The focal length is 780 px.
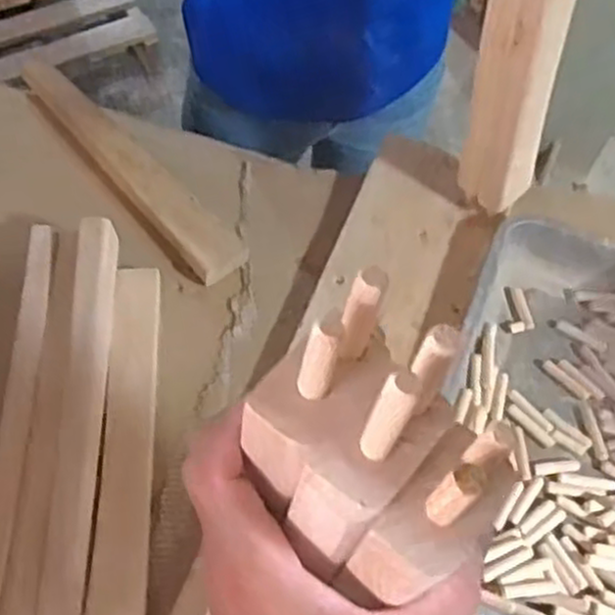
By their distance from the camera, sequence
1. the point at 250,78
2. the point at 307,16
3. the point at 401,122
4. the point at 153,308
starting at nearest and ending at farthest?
the point at 153,308, the point at 307,16, the point at 250,78, the point at 401,122

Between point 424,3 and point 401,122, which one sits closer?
point 424,3

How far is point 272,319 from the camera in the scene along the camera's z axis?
76.2cm

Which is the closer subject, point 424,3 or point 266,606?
point 266,606

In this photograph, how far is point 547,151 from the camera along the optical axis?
1.814 m

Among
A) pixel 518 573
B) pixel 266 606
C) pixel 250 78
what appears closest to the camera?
pixel 266 606

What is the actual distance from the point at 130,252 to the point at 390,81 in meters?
0.358

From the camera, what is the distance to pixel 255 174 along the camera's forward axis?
0.867 metres

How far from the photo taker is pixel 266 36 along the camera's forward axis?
2.818 feet

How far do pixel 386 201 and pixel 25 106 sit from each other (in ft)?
1.353

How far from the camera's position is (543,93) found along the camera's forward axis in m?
0.679

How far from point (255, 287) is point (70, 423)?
0.766 ft

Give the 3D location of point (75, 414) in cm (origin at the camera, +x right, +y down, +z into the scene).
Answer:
(-19.6, 9.1, 64.4)

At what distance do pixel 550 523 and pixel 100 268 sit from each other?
17.70 inches

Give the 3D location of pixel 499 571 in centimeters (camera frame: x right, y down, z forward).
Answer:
(15.4, 21.4, 63.5)

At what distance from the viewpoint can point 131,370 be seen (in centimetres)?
68.7

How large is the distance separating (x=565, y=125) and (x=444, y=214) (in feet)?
3.622

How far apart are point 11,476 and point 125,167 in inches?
13.85

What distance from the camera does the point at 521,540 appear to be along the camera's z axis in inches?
26.01

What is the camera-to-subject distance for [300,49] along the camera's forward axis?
2.809 ft

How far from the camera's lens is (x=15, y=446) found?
62.2 cm

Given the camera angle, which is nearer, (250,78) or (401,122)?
(250,78)

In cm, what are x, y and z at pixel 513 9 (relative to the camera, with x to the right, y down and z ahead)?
(15.2, -22.1, 61.4)
